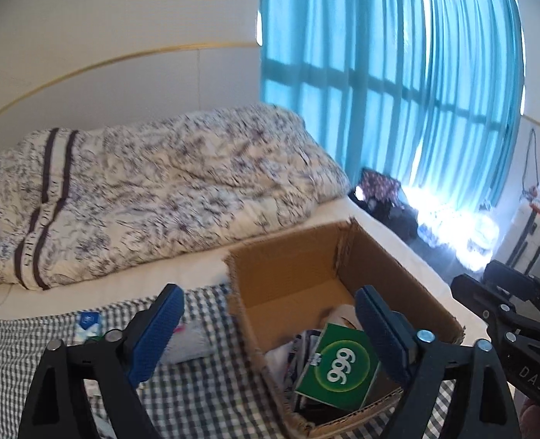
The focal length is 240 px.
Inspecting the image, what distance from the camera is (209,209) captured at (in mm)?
577

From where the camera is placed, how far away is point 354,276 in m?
0.415

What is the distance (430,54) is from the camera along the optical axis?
1.363m

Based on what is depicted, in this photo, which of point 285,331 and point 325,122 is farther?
point 325,122

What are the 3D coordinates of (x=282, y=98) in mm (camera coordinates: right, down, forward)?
(78, -733, 1315)

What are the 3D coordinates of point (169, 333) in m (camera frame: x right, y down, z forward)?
(-0.044, 0.049, 0.089)

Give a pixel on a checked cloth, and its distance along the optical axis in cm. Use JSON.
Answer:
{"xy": [209, 398], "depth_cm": 27.5}

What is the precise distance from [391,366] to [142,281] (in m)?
0.535

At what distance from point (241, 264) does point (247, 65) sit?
1.138m

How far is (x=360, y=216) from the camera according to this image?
0.666 metres

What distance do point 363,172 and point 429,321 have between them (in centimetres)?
184.1

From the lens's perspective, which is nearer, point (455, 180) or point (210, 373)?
point (210, 373)

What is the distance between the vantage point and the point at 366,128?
1679 millimetres

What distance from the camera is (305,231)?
14.57 inches

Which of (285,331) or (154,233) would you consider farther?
(154,233)

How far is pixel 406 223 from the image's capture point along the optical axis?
1.618 meters

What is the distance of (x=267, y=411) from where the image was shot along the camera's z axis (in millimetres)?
258

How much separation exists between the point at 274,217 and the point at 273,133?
338 mm

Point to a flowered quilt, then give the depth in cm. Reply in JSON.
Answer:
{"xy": [155, 193], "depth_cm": 64.8}
